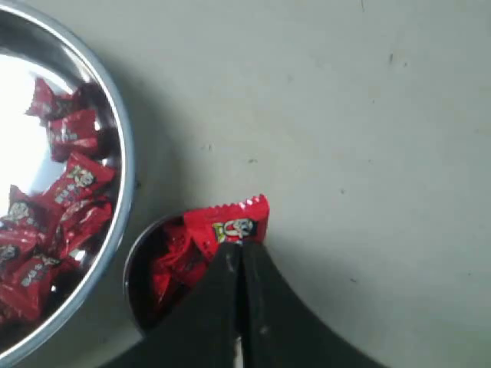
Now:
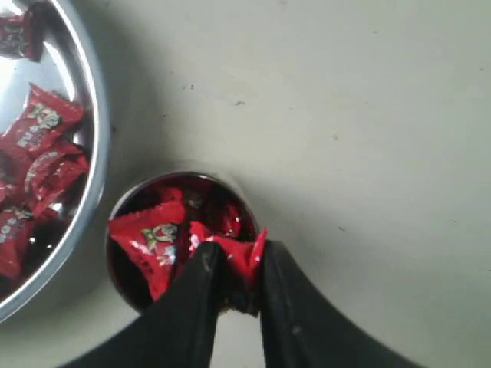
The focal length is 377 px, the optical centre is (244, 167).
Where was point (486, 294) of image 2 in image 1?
out of view
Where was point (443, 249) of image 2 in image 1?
[458, 303]
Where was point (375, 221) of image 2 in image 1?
[385, 274]
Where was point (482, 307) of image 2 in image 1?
out of view
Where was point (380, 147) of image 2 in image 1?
[383, 200]
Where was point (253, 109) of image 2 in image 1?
[261, 166]
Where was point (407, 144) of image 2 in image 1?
[409, 197]
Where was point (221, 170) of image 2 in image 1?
hidden
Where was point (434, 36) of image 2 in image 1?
[424, 101]
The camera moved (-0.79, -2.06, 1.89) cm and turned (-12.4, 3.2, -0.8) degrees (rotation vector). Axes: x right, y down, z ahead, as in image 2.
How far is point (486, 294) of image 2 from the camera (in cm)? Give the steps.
Same point in image 1: out of view, so can't triangulate
Depth ≈ 27.0 cm
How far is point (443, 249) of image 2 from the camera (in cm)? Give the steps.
Same point in image 1: (458, 303)
Lens distortion: small
Corrected for the turn = (458, 303) rotated by (12.4, -3.2, 0.8) degrees = (420, 216)
Shift in y = 216 − 249 = -33 px
Pixels from centre = 216 − 167 = 49 px
Depth = (focal length × move down − pixels from centre × move ahead) / shift = (377 × (-2.06) − 49 × 1.89) / (-33) = (-776.62 − 92.61) / (-33) = -869.23 / (-33) = 26.3 cm
